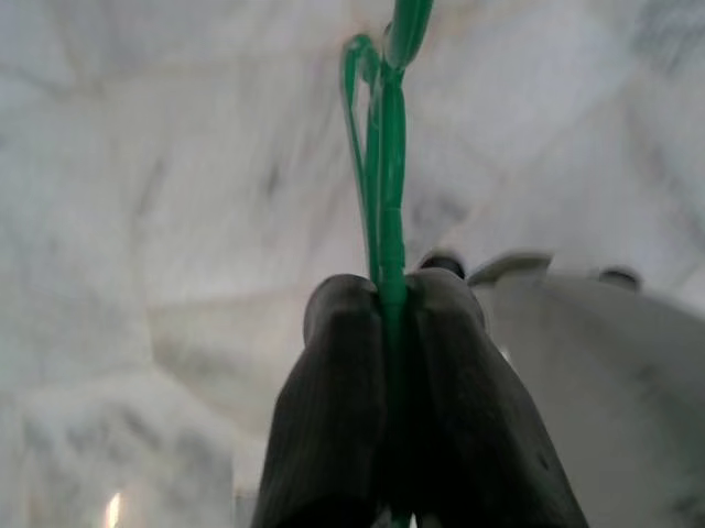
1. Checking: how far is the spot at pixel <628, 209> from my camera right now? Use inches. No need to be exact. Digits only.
23
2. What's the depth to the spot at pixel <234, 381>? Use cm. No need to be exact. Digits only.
65
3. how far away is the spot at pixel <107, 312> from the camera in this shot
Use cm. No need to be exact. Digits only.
65
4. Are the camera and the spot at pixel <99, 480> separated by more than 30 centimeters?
yes
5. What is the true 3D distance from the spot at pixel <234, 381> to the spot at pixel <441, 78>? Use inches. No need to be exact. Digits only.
20
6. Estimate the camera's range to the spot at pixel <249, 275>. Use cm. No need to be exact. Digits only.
63
